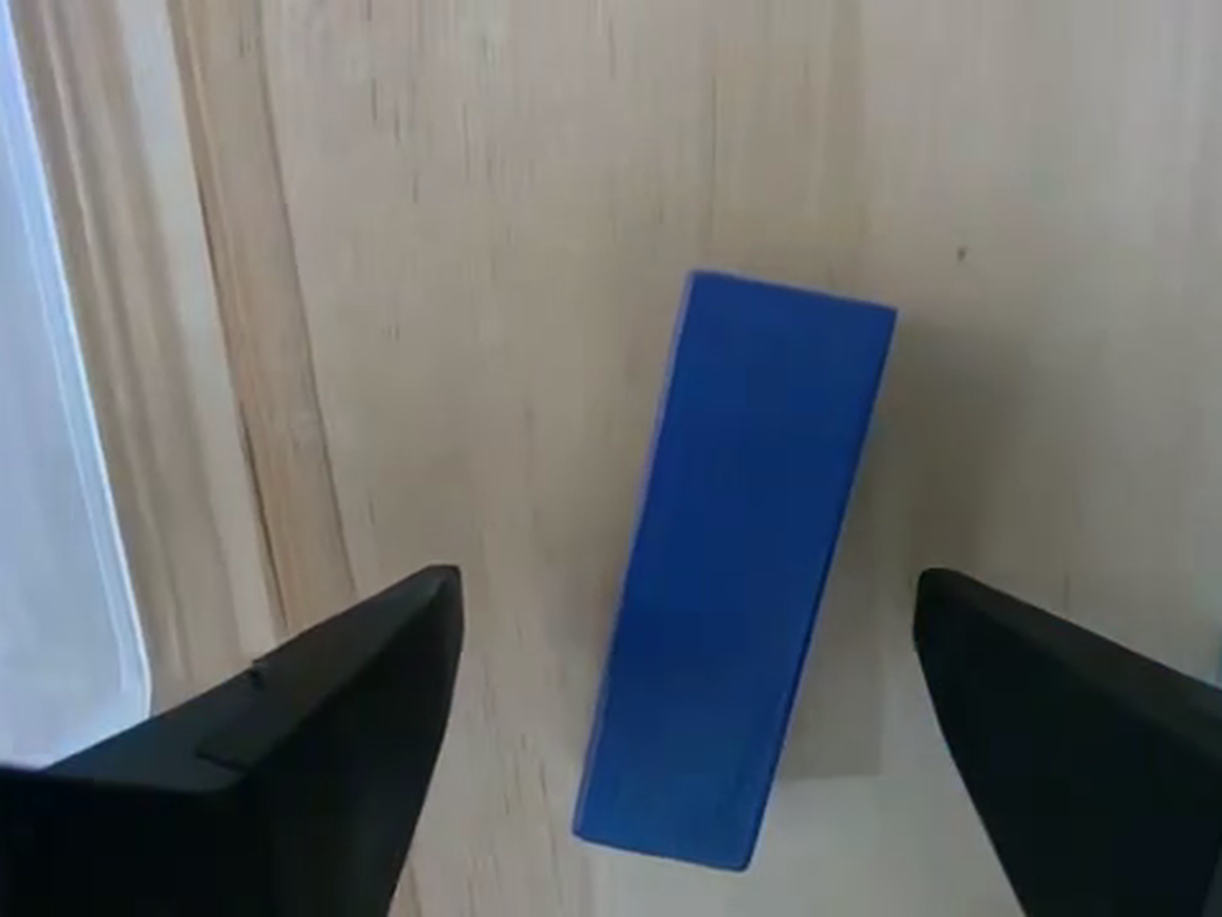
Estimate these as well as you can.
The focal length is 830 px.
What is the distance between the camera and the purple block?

9.9 centimeters

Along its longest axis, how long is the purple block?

7.4 centimeters

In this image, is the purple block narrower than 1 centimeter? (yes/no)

no

